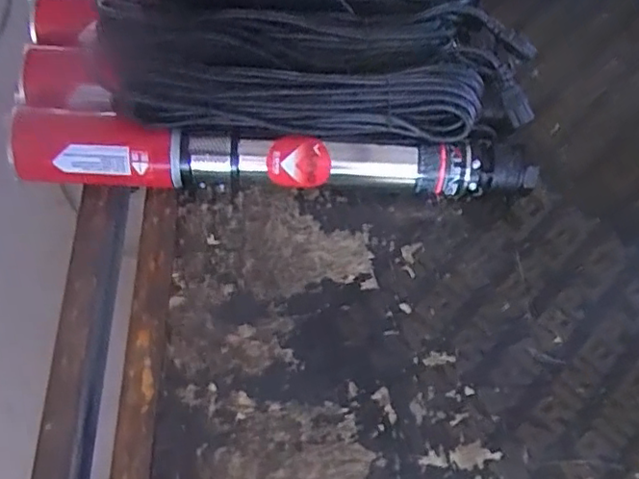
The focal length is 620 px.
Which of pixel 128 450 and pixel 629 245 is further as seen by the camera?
pixel 629 245

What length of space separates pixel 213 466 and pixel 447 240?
319mm

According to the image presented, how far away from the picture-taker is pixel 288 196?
0.651 metres

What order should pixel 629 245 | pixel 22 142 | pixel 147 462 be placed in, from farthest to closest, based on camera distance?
pixel 629 245 → pixel 22 142 → pixel 147 462

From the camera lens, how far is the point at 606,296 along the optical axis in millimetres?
631

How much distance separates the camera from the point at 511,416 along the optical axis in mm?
572

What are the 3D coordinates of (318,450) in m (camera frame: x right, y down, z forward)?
(-0.001, 0.188, 0.549)

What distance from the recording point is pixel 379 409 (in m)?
0.566

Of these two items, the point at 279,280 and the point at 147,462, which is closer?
the point at 147,462

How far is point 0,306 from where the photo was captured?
168.3cm

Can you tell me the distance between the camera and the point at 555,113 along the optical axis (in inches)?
29.32

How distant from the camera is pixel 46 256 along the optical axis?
1.617m

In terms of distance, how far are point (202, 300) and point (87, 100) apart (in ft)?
0.721

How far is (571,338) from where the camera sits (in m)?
0.608

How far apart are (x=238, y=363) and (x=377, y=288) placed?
0.157 meters

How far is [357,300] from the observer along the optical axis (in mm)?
616

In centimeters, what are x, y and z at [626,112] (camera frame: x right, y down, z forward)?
(37.4, -15.5, 75.7)

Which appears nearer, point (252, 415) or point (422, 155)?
point (252, 415)

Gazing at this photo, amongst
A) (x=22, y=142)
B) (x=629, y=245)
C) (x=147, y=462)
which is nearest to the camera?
(x=147, y=462)

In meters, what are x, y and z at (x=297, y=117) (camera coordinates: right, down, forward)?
(-0.021, -0.118, 0.600)

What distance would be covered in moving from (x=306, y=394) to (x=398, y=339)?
0.105 m

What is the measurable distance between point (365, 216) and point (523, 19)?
42.1 centimetres

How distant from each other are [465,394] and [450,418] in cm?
2.7
